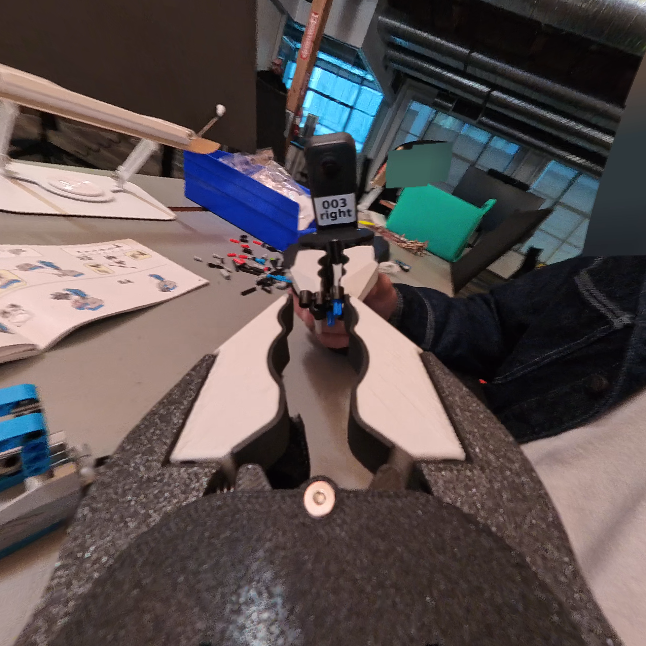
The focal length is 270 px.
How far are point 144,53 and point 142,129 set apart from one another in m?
0.086

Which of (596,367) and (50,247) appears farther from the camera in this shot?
(50,247)

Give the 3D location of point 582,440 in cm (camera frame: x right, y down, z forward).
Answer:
(22.8, 10.3, 23.7)

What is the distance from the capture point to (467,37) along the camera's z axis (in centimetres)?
403.0

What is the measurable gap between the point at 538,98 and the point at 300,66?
3529mm

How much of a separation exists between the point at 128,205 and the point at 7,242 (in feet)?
0.645

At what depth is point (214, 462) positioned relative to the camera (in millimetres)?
62

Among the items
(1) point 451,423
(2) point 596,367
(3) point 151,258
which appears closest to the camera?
(1) point 451,423

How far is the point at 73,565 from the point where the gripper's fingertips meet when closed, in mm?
127

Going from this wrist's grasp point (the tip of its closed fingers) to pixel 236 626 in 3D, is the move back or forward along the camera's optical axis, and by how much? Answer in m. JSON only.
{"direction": "back", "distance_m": 0.115}

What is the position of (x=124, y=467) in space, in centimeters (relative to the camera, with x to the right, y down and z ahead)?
(-4.4, 3.2, 6.0)

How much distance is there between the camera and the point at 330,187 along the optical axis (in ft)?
0.828

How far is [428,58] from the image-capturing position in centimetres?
475.4

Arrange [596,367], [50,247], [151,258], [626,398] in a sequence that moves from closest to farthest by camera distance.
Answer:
[626,398] < [596,367] < [50,247] < [151,258]

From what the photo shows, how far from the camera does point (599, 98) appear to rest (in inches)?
139.49

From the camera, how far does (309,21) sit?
338.8 cm

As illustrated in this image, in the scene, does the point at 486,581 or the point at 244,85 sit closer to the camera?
the point at 486,581

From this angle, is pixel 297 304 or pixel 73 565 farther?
pixel 297 304

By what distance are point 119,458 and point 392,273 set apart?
2.491 feet

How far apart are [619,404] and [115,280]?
18.82 inches

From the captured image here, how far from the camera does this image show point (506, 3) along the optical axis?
2468mm

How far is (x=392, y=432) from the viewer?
68 mm

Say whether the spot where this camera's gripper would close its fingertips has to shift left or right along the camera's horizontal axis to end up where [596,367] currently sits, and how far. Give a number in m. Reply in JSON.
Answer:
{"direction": "right", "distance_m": 0.251}

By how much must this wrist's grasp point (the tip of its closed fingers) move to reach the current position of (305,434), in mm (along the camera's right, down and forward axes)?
(-15, 108, 75)

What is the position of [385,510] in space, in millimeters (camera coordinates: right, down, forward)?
(11, 35, 50)

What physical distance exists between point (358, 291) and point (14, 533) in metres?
0.195

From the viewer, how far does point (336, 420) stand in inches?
10.05
